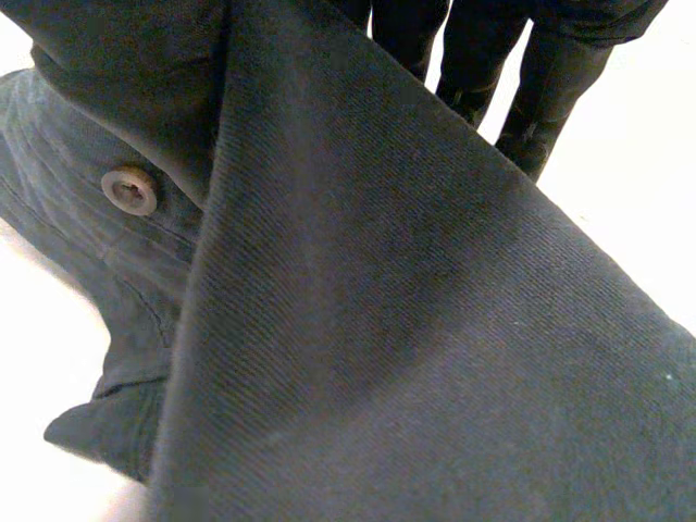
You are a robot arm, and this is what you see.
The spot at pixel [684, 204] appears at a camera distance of fifty-six centimetres.
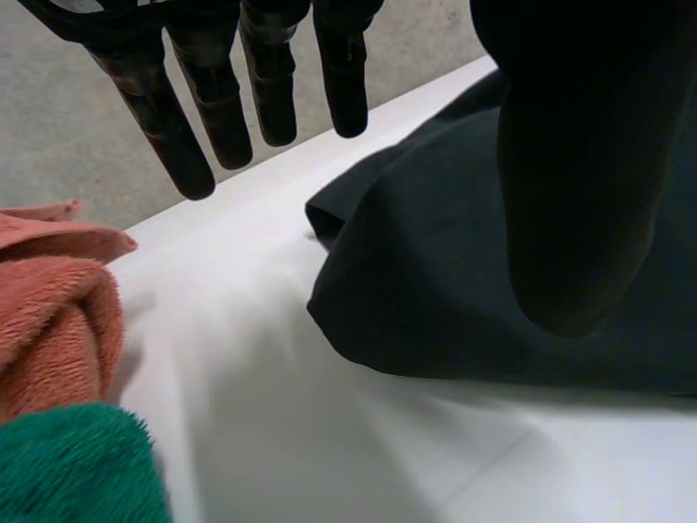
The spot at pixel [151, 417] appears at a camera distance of twenty centimetres.
